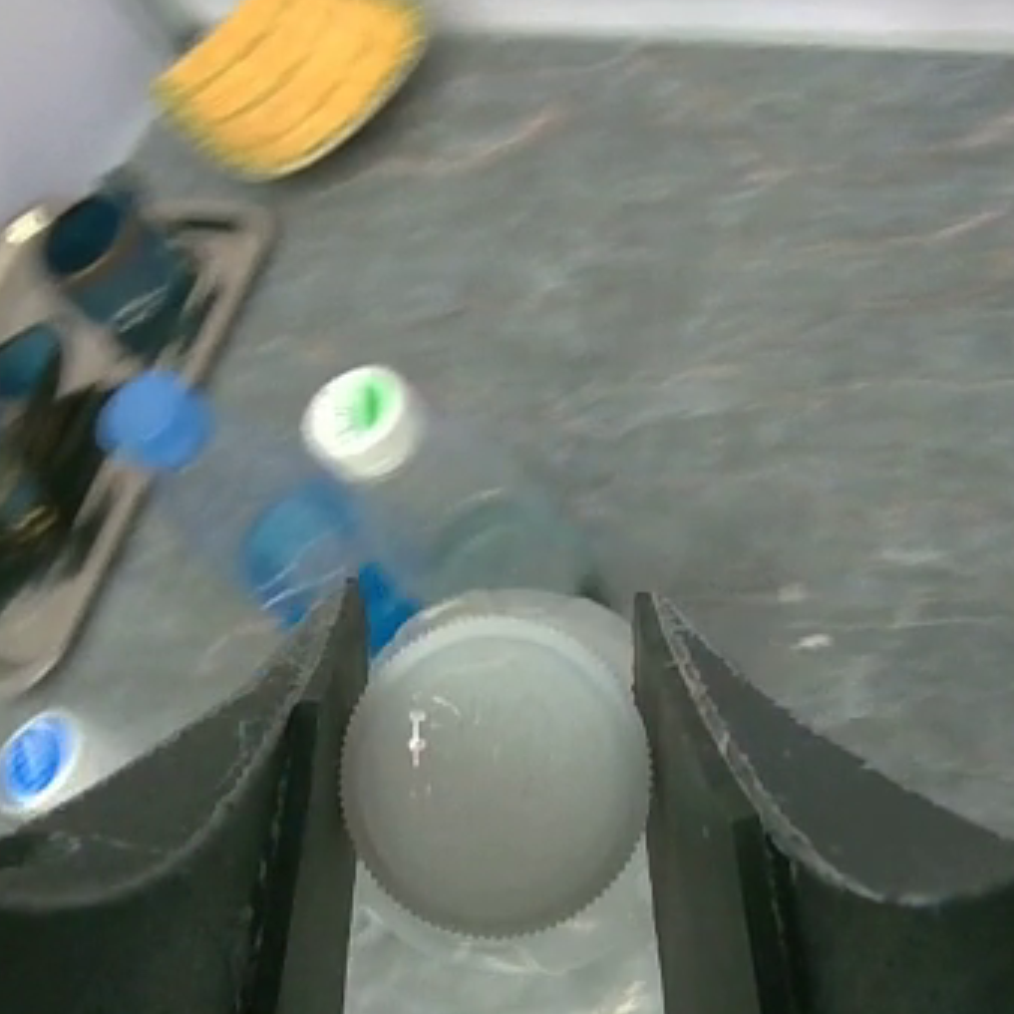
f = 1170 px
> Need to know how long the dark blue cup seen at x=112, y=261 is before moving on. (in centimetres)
~10.9 centimetres
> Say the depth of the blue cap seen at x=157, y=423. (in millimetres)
~404 millimetres
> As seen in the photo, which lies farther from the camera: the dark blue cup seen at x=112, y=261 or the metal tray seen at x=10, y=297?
The metal tray
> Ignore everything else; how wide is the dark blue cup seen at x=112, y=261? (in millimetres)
~70 millimetres
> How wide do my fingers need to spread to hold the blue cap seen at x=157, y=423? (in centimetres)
~3.7 centimetres
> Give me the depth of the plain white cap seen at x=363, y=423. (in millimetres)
~360 millimetres
